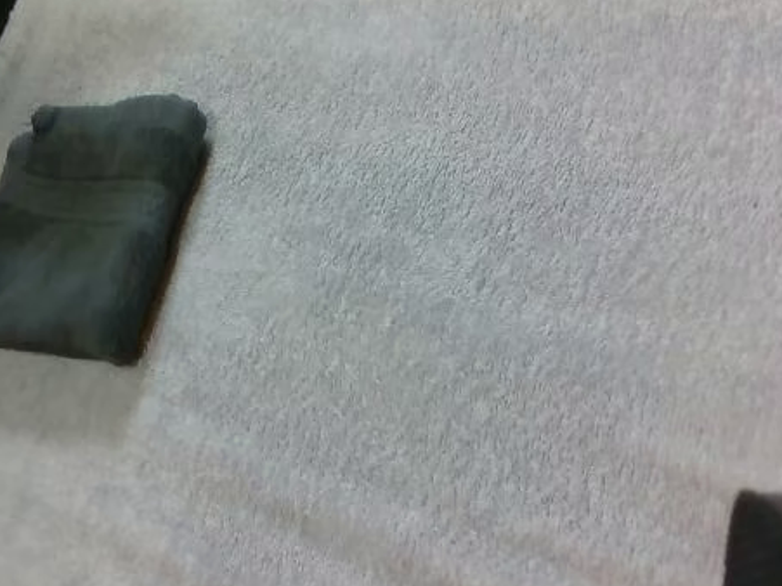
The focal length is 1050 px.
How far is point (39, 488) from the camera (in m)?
0.562
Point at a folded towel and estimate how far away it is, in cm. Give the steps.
Location: (75, 229)
Opposite edges: (26, 351), (109, 105)
Apparent size = sqrt((109 - 26)**2 + (351 - 105)**2) = 260 px
True size ~ 14.8 cm
Distance = focal length * true size / apparent size = 1050 * 14.8 / 260 = 59.8 cm
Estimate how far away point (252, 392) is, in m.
0.502
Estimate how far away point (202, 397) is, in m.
0.520
